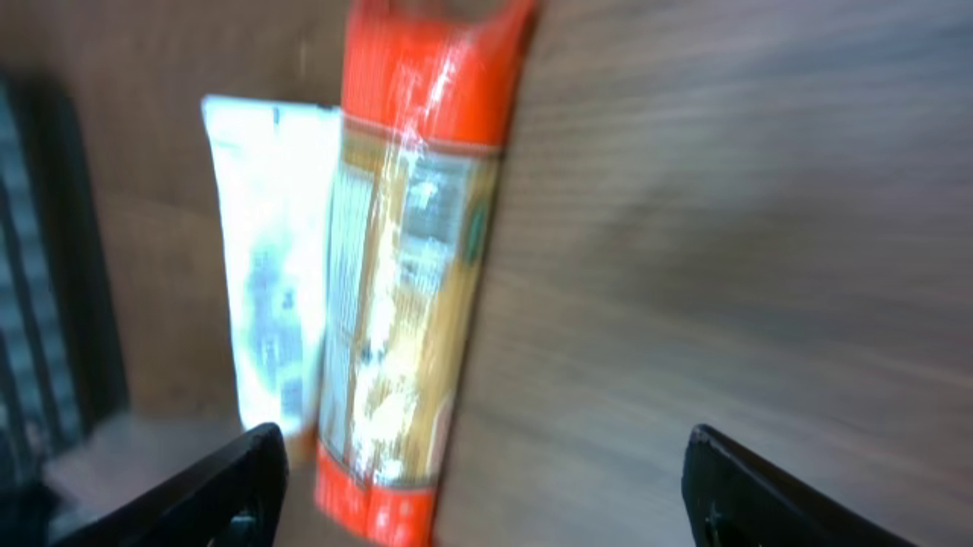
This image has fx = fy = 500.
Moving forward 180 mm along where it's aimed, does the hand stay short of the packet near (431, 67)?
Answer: no
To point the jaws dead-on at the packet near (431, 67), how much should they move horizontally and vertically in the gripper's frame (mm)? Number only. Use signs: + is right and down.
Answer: (-21, -64)
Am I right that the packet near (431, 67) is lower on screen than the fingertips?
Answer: no
